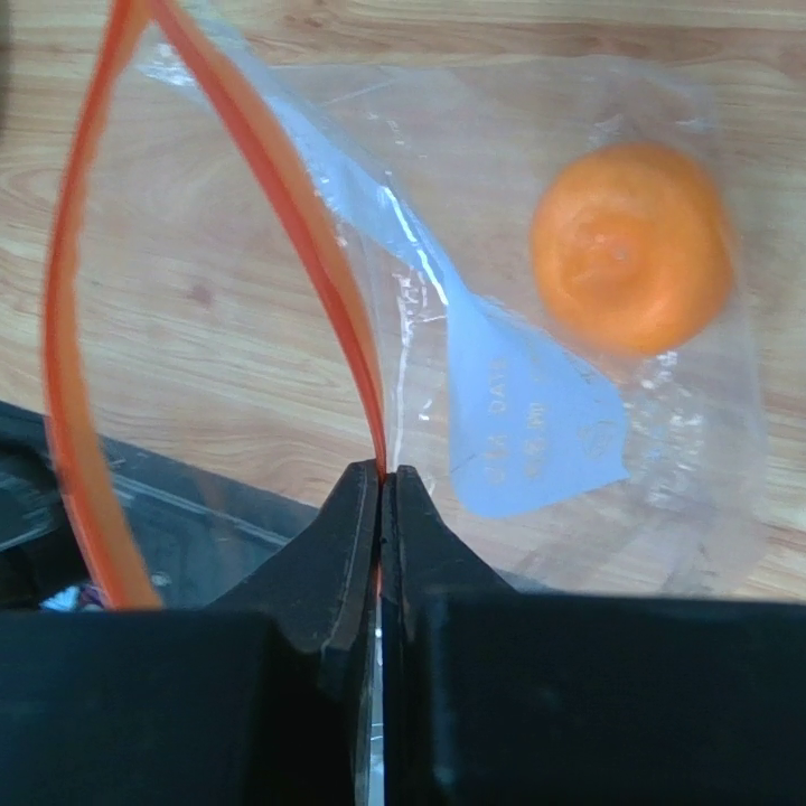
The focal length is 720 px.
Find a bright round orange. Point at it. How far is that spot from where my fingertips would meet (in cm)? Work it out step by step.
Where the fingertips would meet: at (374, 484), depth ≈ 14.9 cm
Bright round orange: at (634, 236), depth ≈ 27.3 cm
Ahead = object depth - fingertip depth = 27.3 - 14.9 = 12.4 cm
Right of the fingertips ≈ 9.8 cm
Down from the fingertips ≈ -7.9 cm
Total distance = sqrt(ahead^2 + right^2 + down^2) = sqrt(12.4^2 + 9.8^2 + (-7.9)^2) = 17.7 cm
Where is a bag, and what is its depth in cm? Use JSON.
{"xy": [176, 328], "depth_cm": 46.1}
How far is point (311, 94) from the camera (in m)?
0.38
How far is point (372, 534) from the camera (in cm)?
10.6
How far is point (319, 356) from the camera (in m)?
0.42
